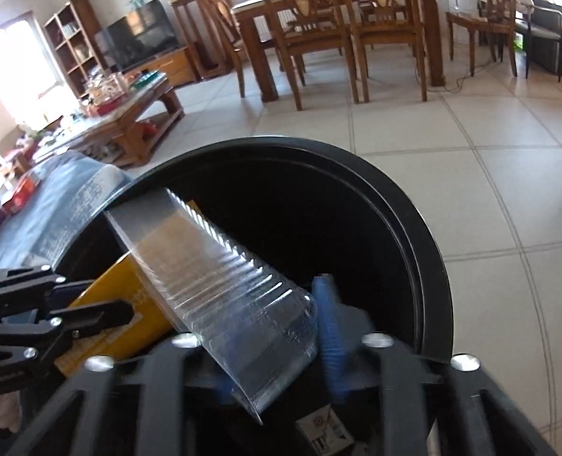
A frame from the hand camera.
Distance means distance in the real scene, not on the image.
A straight line from point x=282, y=171 to point x=217, y=72 would be 353 cm long.
Between point x=217, y=72 and point x=116, y=381, the object deeper in the scene is point x=217, y=72.
In the comparison between point x=455, y=20 and point x=516, y=232, the closer to the camera is point x=516, y=232.
As far as I can tell, point x=445, y=29 is 221 cm from the camera.
The camera sees point x=144, y=132 at a depth of 213 cm.
From the lens, point x=282, y=171 is about 22 cm away.
The real-world distance between point x=455, y=20 and point x=144, y=132 is approximately 277 cm.
